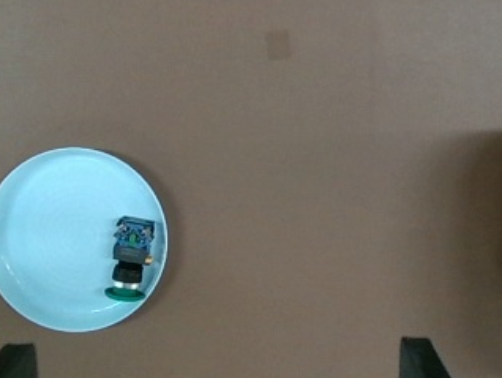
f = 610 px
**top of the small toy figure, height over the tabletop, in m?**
0.030 meters

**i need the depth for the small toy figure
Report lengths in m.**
0.595 meters

